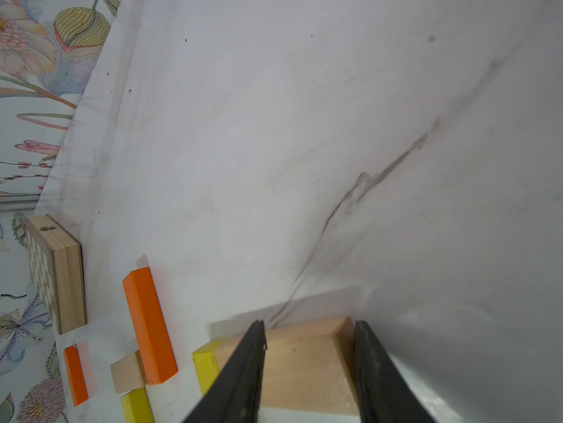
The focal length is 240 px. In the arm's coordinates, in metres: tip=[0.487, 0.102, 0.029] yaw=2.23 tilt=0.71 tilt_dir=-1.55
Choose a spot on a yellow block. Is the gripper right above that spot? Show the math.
Yellow block: pixel (135, 401)
Spot straight below the gripper: (308, 338)
Error right in the picture: about -0.210 m
Error up in the picture: about -0.140 m
Picture right, in the arm's axes = (cos(yaw), sin(yaw)) = (cos(2.23), sin(2.23)) = (-0.612, 0.790)
Picture up, in the arm's axes = (-sin(yaw), cos(yaw)) = (-0.790, -0.612)
Move = error right * picture right + error up * picture up = -0.210 * (-0.612, 0.790) + (-0.140) * (-0.790, -0.612) = (0.239, -0.080) m
Target = tip + move = (0.487, 0.102) + (0.239, -0.080) = (0.726, 0.022) m
Distance to move = sqrt(0.239^2 + (-0.080)^2) = 0.252 m
Lined up (within 0.02 m)? 0.252 >= 0.02, so no
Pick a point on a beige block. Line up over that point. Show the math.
Beige block: pixel (128, 373)
Spot straight below the gripper: (308, 338)
Error right in the picture: about -0.208 m
Error up in the picture: about -0.108 m
Picture right, in the arm's axes = (cos(yaw), sin(yaw)) = (cos(2.23), sin(2.23)) = (-0.612, 0.790)
Picture up, in the arm's axes = (-sin(yaw), cos(yaw)) = (-0.790, -0.612)
Move = error right * picture right + error up * picture up = -0.208 * (-0.612, 0.790) + (-0.108) * (-0.790, -0.612) = (0.213, -0.098) m
Target = tip + move = (0.487, 0.102) + (0.213, -0.098) = (0.700, 0.004) m
Distance to move = sqrt(0.213^2 + (-0.098)^2) = 0.234 m
Already lined up (within 0.02 m)? 0.234 >= 0.02, so no
